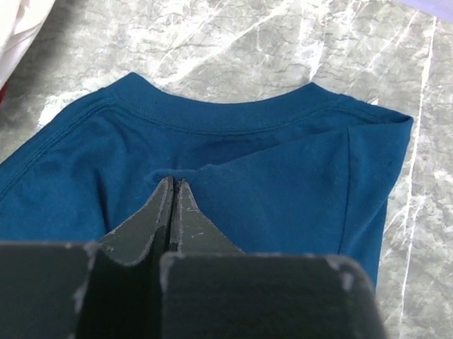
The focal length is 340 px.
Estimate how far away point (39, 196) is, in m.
0.237
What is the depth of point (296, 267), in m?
0.032
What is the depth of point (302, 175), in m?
0.251
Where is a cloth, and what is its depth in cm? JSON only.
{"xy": [293, 171], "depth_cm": 24.9}
